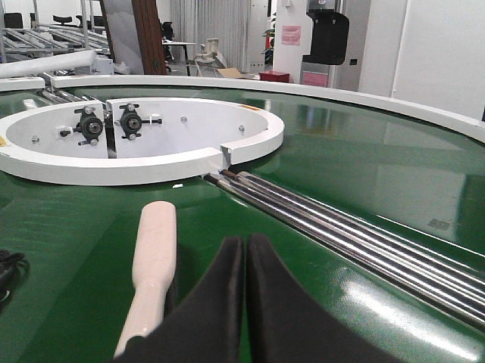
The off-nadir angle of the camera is 67 deg.
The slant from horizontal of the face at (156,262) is 5 deg.
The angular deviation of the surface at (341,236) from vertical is 89 deg.
